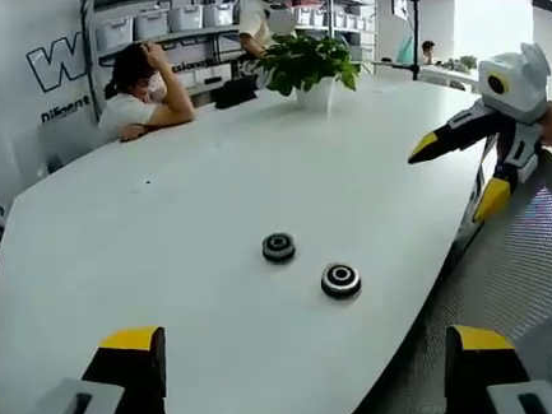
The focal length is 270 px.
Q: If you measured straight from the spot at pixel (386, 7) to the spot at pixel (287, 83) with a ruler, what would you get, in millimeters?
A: Estimated: 5165 mm.
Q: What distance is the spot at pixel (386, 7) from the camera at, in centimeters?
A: About 396.4 cm from the camera.
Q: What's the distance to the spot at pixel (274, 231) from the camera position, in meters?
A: Maybe 0.393 m.
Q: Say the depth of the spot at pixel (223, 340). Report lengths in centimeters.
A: Looks like 25.5 cm.
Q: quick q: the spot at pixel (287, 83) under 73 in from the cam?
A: yes
